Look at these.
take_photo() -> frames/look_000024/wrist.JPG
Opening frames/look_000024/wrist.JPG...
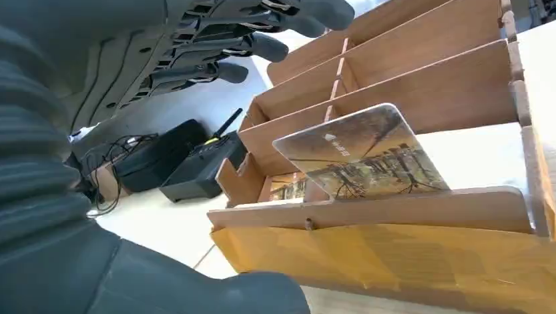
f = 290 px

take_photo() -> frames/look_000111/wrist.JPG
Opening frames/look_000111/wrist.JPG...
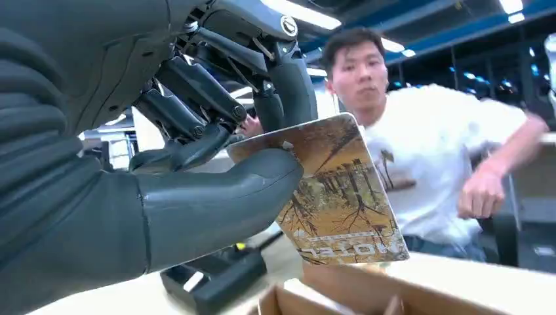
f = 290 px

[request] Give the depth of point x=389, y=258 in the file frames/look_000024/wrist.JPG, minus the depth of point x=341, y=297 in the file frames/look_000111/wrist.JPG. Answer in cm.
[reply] -9.4 cm
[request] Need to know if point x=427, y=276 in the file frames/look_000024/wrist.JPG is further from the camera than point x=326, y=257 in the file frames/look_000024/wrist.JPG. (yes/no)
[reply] No
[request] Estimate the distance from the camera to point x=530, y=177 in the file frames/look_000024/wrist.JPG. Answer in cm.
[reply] About 9.5 cm
